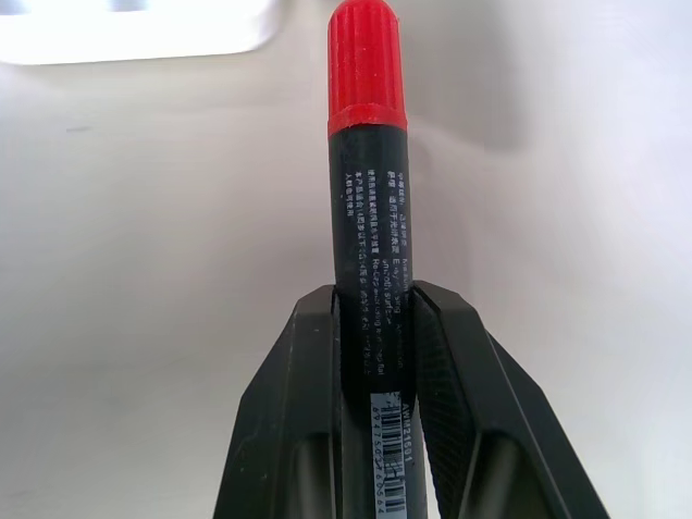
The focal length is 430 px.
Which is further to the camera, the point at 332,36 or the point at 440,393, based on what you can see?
the point at 332,36

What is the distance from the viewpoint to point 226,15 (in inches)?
5.00

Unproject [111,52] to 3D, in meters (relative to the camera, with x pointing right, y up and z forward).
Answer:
(-0.071, 0.062, 0.126)

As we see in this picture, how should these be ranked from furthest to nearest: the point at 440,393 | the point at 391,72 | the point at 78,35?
the point at 78,35 > the point at 391,72 > the point at 440,393

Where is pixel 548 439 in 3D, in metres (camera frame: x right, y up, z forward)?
(0.028, -0.025, 0.060)

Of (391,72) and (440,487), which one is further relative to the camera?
(391,72)

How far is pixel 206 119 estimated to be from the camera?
0.127 metres

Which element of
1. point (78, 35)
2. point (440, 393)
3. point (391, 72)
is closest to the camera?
point (440, 393)

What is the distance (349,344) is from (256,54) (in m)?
0.097

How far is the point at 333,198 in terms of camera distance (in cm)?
9.0

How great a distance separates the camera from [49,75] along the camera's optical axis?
0.408ft

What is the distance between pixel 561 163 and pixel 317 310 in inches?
4.12

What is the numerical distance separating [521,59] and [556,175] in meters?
0.042

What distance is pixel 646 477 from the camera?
12.4cm

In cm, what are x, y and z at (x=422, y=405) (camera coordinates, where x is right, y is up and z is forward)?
(1.4, -2.7, 8.0)

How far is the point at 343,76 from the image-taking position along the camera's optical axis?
0.092m

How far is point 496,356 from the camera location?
67 mm

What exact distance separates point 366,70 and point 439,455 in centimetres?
7.6

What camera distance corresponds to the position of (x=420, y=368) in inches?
3.22

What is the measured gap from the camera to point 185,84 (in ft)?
0.420

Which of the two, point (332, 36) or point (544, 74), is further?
point (544, 74)

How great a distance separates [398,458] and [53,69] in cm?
14.2
